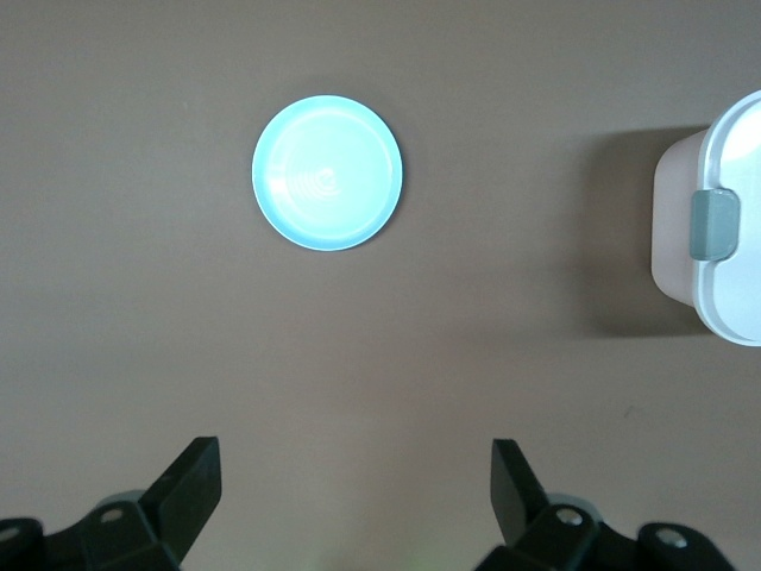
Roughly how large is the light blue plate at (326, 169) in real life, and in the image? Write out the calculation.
Physical size ≈ 18.7 cm
Opposite edges: (326, 95), (326, 250)
Size in pixels = 250 - 95 = 155 px
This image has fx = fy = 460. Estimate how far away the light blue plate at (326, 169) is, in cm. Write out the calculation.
Depth = focal length * physical size / size in pixels = 460 * 18.7 / 155 = 55.5 cm
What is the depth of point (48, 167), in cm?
59.8
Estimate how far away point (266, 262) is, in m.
0.60
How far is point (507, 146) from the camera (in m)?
0.57
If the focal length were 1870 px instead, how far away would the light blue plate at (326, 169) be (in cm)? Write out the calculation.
Depth = focal length * physical size / size in pixels = 1870 * 18.7 / 155 = 225.6 cm
